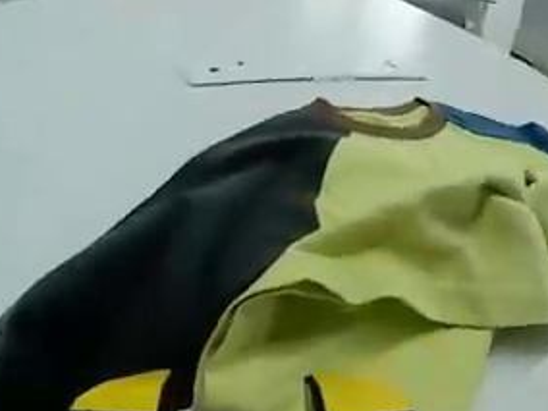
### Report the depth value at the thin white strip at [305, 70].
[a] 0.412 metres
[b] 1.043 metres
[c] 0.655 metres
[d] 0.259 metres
a

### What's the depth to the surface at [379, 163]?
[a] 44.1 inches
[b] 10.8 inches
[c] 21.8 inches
b

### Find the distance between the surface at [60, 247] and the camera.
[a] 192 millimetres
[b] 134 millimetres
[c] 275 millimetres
a

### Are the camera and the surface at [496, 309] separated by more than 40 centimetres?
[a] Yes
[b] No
b

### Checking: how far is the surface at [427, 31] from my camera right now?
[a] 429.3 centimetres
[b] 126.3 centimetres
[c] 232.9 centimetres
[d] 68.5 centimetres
d

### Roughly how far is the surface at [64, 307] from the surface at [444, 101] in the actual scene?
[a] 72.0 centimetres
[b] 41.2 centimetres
b

